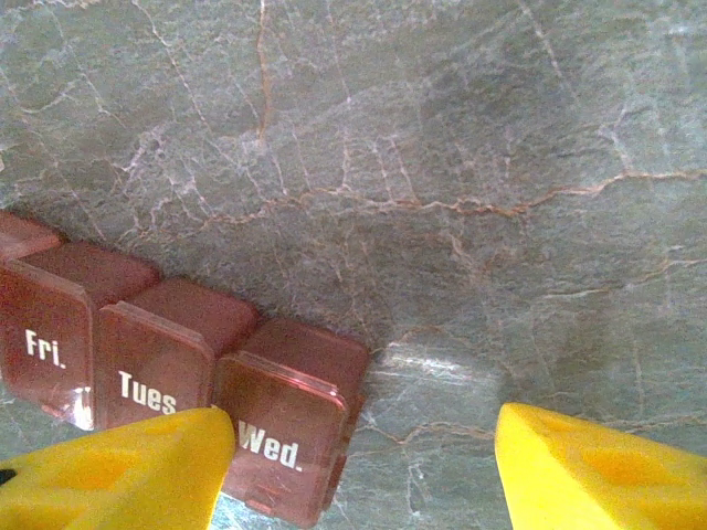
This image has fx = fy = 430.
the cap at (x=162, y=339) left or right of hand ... left
